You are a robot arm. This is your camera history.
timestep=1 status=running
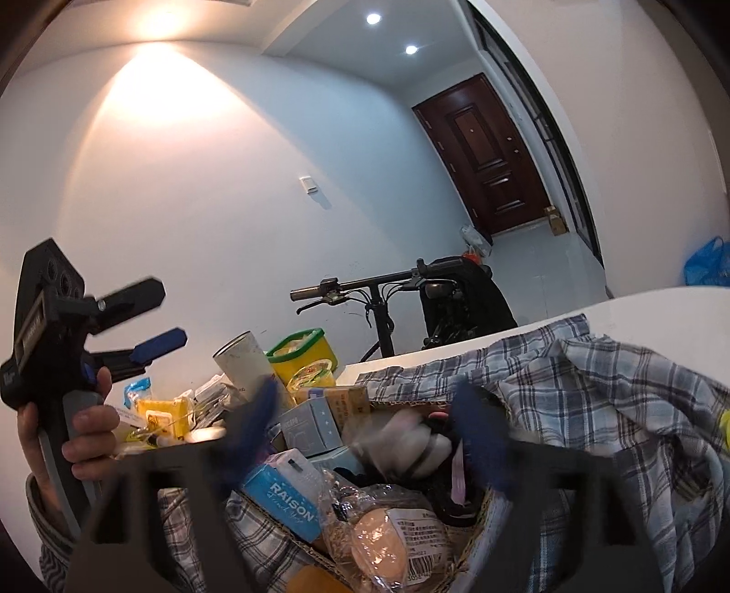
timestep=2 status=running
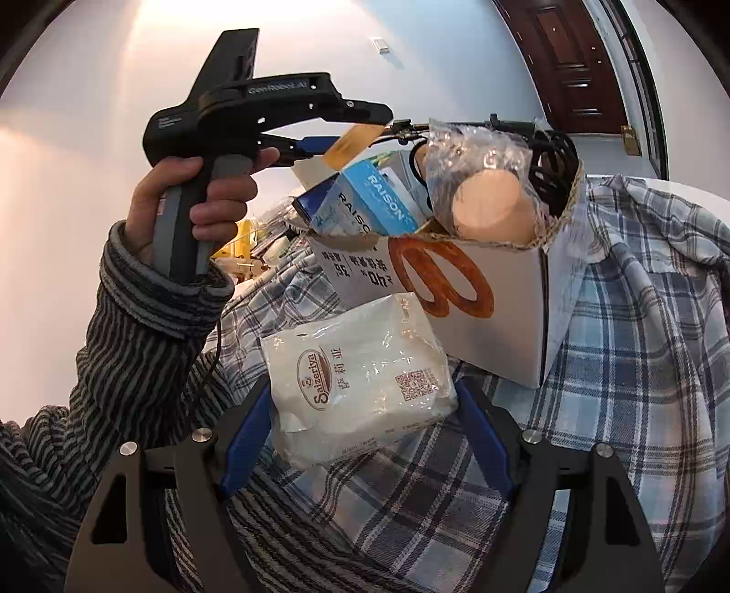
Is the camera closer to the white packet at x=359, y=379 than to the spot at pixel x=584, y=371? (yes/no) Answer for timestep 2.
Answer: yes
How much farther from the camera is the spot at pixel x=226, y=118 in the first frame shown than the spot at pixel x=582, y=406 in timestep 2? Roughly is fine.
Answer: 855 mm
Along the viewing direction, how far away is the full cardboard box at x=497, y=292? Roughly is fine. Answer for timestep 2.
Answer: approximately 113 mm
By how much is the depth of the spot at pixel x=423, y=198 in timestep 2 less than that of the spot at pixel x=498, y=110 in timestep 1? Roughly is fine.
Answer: 2523 mm
